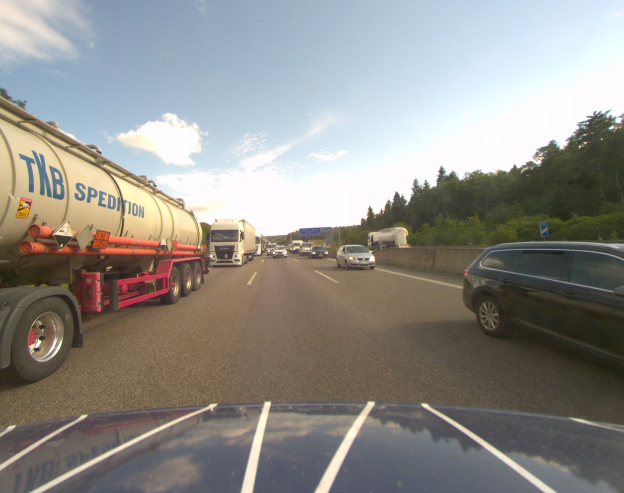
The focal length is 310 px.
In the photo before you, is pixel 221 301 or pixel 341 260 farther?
pixel 341 260

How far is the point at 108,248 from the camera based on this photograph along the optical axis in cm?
479

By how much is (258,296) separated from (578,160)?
81.2 m

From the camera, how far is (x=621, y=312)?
3.18 m

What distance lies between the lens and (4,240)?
10.1 feet

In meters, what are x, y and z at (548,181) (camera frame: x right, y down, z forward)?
(57.67, -16.13, 86.03)

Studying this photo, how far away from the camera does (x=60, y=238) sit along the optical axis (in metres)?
3.57

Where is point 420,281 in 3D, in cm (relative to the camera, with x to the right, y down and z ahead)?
(430, 144, 1333)

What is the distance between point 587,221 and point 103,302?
167 feet

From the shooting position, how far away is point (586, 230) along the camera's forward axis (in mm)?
40669

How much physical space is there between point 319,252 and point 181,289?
85.8 ft

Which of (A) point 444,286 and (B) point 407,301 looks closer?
(B) point 407,301

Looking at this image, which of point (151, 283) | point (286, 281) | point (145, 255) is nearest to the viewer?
point (151, 283)

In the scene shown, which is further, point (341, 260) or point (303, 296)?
point (341, 260)

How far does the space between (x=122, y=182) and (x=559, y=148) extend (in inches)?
3941

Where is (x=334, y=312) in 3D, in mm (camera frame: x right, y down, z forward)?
(481, 1616, 7609)

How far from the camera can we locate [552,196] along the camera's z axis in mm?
85437

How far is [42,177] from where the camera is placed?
3598 mm

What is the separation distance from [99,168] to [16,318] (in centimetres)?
389

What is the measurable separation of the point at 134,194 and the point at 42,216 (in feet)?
11.7

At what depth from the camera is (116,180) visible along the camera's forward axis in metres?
6.50

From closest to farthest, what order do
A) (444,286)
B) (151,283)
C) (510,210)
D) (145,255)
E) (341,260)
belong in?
(151,283), (145,255), (444,286), (341,260), (510,210)

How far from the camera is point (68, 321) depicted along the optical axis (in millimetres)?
3755
